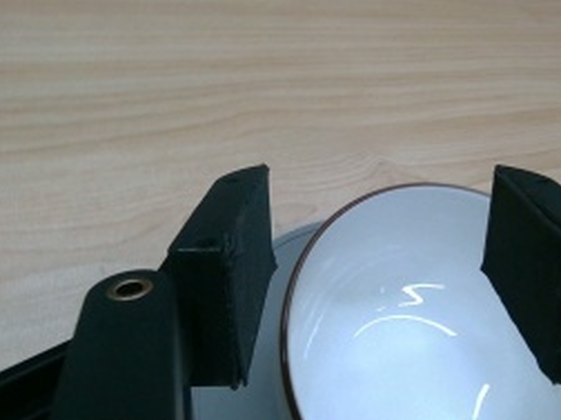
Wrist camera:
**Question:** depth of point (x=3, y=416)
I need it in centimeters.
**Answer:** I'd estimate 7.2 centimeters.

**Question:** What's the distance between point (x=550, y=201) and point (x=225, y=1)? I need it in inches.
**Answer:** The distance is about 10.5 inches.

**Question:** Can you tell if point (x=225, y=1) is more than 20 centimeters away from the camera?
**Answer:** Yes

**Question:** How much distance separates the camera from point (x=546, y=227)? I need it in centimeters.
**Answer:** That's 8.1 centimeters.

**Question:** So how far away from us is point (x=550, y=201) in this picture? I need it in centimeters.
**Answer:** 8.6 centimeters from the camera.

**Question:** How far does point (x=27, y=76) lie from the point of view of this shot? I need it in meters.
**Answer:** 0.250 meters or so.

